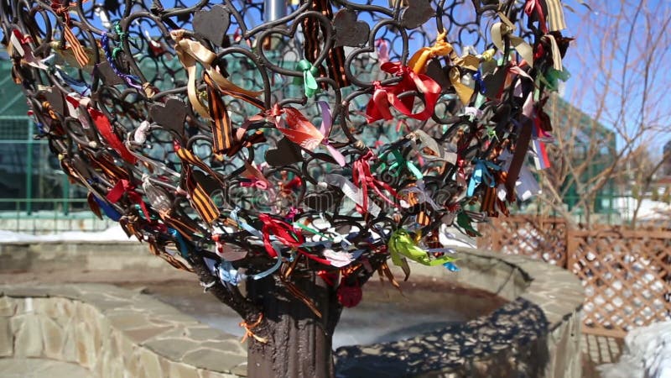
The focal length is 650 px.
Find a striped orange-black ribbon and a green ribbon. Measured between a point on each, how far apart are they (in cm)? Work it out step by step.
Striped orange-black ribbon: pixel (218, 119), depth ≈ 105.4 cm
Green ribbon: pixel (411, 250), depth ≈ 122.1 cm
Gap across the image ≈ 40.4 cm
Depth gap = 122.1 − 105.4 = 16.7 cm
Distance = √(gap across the image² + depth gap²) = √(40.4² + 16.7²) = 43.7 cm
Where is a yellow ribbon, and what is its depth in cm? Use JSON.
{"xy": [206, 60], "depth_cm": 101.4}
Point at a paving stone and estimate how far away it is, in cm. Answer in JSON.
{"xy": [213, 359], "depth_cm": 208.6}
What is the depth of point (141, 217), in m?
1.36
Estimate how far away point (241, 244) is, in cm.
129.0
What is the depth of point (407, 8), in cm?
103.9
